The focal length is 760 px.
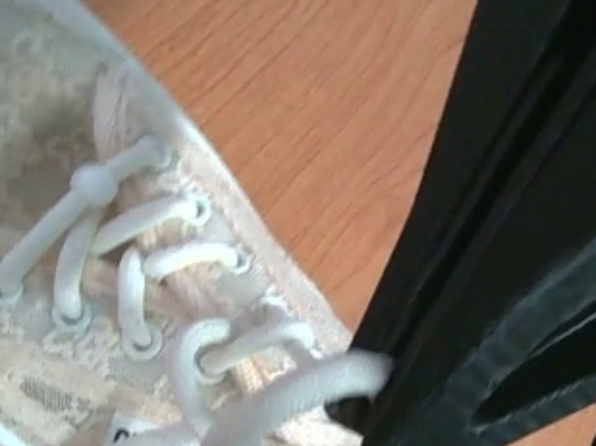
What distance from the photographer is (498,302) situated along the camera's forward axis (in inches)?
3.38

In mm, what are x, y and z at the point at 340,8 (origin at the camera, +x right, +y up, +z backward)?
(17, 83, -303)

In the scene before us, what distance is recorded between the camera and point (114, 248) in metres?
0.183

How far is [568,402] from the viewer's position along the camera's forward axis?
104 millimetres

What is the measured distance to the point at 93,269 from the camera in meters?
0.179

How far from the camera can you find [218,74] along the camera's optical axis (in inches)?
10.59

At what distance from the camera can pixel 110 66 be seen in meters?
0.199

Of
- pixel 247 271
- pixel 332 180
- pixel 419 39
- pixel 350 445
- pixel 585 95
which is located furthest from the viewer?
pixel 419 39

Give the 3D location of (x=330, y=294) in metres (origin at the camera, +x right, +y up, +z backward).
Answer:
(0.012, -0.026, -0.270)

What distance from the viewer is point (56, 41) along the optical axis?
19.3cm

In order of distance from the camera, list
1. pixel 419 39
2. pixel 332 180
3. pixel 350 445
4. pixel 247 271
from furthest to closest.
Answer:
pixel 419 39, pixel 332 180, pixel 247 271, pixel 350 445

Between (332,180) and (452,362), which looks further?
(332,180)

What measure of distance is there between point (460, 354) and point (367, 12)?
0.793 feet

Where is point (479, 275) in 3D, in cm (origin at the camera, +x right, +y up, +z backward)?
(2.2, -0.6, -8.9)

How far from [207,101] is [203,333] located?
11.6 cm

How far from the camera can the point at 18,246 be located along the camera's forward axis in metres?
0.174

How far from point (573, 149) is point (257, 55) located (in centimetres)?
20.9

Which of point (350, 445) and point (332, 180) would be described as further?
point (332, 180)

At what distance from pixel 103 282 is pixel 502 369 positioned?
4.37 inches

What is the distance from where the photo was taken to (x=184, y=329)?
174 mm

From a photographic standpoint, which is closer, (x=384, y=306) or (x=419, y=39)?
(x=384, y=306)

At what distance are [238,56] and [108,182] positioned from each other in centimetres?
10.8

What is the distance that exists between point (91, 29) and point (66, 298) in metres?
0.069
